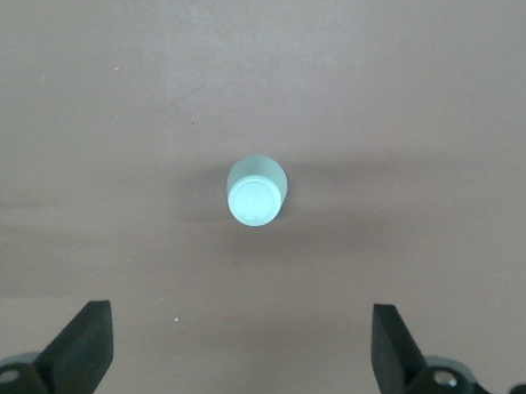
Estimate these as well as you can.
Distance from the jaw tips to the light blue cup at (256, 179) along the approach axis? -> The light blue cup at (256, 179) is 303 millimetres ahead.
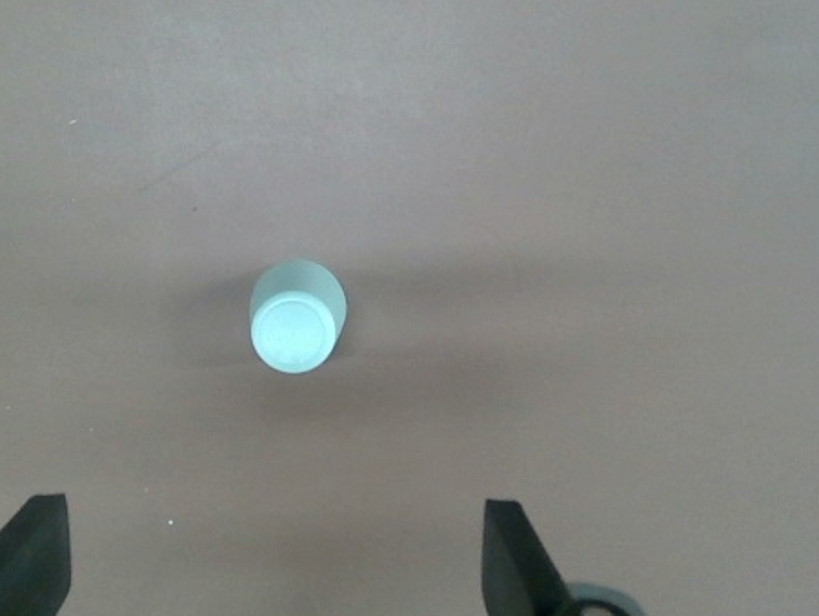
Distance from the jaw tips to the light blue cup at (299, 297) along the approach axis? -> The light blue cup at (299, 297) is 303 millimetres ahead.
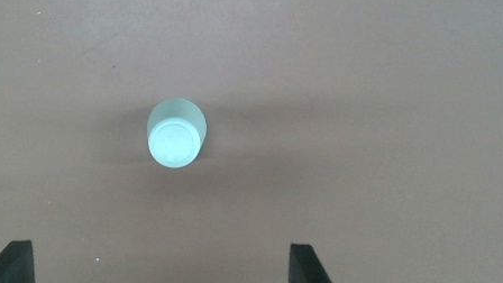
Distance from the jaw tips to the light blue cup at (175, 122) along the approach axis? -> The light blue cup at (175, 122) is 303 millimetres ahead.
